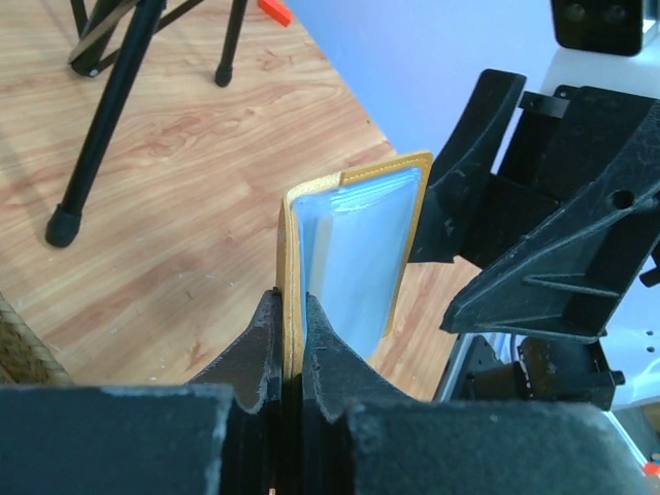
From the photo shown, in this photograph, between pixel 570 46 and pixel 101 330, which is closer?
pixel 570 46

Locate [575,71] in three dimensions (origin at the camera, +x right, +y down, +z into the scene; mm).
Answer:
(121, -87, 228)

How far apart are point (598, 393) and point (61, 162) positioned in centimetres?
49.3

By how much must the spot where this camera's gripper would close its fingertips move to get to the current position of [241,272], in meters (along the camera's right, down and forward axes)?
(-0.064, 0.003, 0.231)

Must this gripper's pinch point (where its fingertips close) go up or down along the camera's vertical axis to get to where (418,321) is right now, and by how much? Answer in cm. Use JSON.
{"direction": "down", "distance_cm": 6.8}

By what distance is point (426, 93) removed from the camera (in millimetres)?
703

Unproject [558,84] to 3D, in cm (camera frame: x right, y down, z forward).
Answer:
(11.5, -8.2, 23.3)

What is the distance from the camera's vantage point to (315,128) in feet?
1.894

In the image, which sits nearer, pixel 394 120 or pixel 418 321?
pixel 418 321

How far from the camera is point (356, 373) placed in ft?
0.273

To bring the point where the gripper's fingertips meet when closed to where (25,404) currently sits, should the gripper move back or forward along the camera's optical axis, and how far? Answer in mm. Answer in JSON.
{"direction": "back", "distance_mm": 117}

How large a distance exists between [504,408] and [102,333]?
0.954 feet

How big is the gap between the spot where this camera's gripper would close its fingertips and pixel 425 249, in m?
0.108

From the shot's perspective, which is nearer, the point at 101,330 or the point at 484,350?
the point at 101,330

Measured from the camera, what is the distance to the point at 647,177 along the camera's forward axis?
0.173 meters

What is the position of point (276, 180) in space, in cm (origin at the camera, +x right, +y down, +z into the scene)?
(-5.7, -7.0, 47.1)

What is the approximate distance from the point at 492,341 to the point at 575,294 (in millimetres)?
446

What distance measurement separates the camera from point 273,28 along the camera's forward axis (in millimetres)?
627

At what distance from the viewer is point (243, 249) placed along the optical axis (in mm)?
394

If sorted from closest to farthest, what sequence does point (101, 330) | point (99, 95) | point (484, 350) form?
point (101, 330) → point (99, 95) → point (484, 350)

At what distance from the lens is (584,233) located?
0.176 metres

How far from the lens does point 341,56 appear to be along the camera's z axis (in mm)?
732

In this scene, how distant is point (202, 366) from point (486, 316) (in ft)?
0.699

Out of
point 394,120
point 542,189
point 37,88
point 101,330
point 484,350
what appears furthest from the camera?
point 394,120

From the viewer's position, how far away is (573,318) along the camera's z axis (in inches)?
8.08

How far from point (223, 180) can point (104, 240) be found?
13.8cm

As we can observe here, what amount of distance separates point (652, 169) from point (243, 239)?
30.1cm
